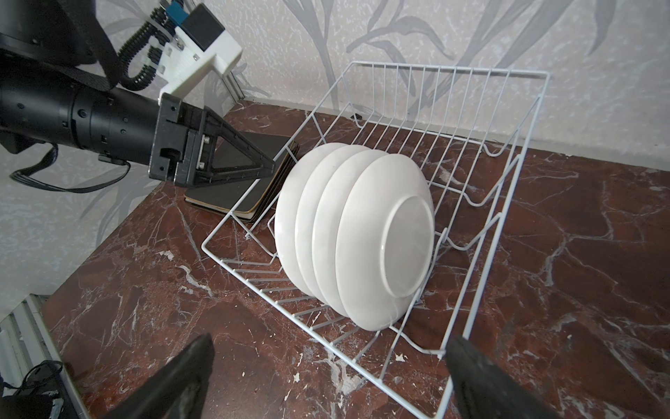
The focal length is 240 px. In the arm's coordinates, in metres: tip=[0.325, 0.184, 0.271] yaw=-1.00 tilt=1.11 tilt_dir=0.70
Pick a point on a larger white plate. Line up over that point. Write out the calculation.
Larger white plate: pixel (345, 176)
Going straight down, the gripper lands at: (377, 377)
Error right in the picture ≈ 0.003 m
Error up in the picture ≈ 0.158 m
Picture right, in the arm's axes = (cos(yaw), sin(yaw)) = (cos(-1.00), sin(-1.00)) = (0.540, -0.841)
Picture up, in the arm's axes = (-sin(yaw), cos(yaw)) = (0.841, 0.540)
Move = error right * picture right + error up * picture up = 0.003 * (0.540, -0.841) + 0.158 * (0.841, 0.540) = (0.134, 0.083) m
Target = tip + move = (0.325, 0.184) + (0.134, 0.083) = (0.459, 0.267) m
Distance to move = sqrt(0.134^2 + 0.083^2) = 0.158 m
Lined up before the move (within 0.02 m)? 0.158 >= 0.02, so no
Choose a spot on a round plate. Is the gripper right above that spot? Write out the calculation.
Round plate: pixel (387, 221)
Going straight down, the gripper lands at: (377, 377)
Error right in the picture ≈ 0.038 m
Error up in the picture ≈ 0.118 m
Picture right, in the arm's axes = (cos(yaw), sin(yaw)) = (cos(-1.00), sin(-1.00)) = (0.540, -0.841)
Picture up, in the arm's axes = (-sin(yaw), cos(yaw)) = (0.841, 0.540)
Move = error right * picture right + error up * picture up = 0.038 * (0.540, -0.841) + 0.118 * (0.841, 0.540) = (0.120, 0.032) m
Target = tip + move = (0.325, 0.184) + (0.120, 0.032) = (0.445, 0.216) m
Distance to move = sqrt(0.120^2 + 0.032^2) = 0.124 m
Lined up (within 0.02 m)? 0.124 >= 0.02, so no
